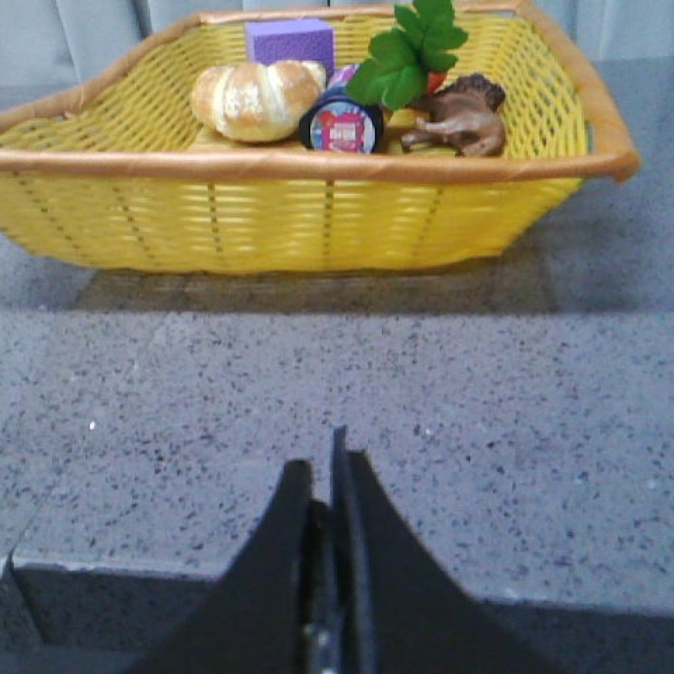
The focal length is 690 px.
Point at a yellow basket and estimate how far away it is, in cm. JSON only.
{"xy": [278, 211], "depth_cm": 27.2}
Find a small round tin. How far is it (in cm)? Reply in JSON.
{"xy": [346, 127], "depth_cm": 41.9}
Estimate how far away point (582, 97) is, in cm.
31.1
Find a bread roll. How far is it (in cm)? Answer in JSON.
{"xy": [256, 98], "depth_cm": 45.5}
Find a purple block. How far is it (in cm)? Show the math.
Pixel: (288, 40)
Edge pixels: (247, 46), (334, 46)
Apparent span = 334 − 247 = 87 px
Physical span ≈ 6.4 cm
Distance from the camera = focal length × physical span / apparent span = 690 × 6.4 / 87 = 50.8 cm
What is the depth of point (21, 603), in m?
0.20
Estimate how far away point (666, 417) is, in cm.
23.0
